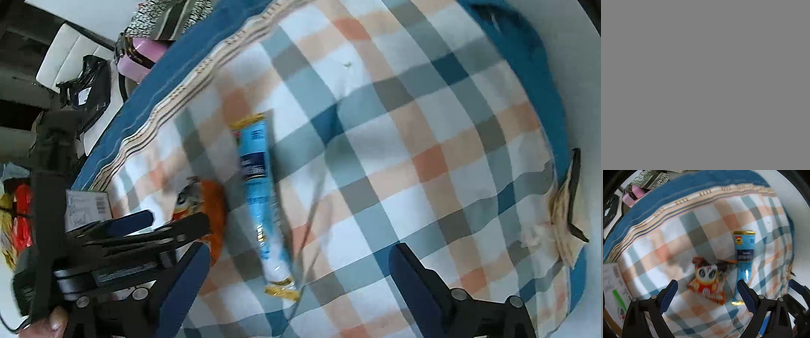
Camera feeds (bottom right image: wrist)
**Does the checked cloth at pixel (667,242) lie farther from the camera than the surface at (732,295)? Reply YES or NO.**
NO

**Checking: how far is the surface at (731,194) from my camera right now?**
11.5 centimetres

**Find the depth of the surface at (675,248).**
12.2 centimetres

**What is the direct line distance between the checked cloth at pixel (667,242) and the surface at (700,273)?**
7.5 centimetres

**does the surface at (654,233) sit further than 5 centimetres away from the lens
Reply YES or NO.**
YES

